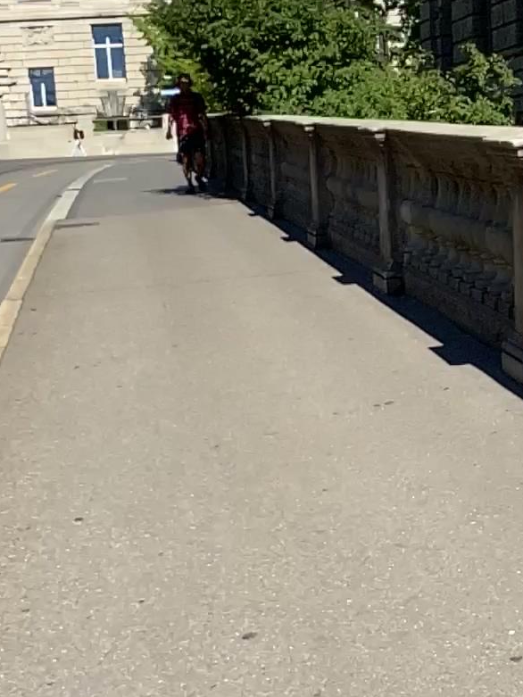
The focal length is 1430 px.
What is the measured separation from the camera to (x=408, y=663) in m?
3.41

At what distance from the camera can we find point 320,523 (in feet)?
14.9

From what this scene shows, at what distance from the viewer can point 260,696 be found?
10.8 feet

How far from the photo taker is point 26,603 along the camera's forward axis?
4.05 m

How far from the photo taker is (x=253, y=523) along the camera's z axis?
459cm
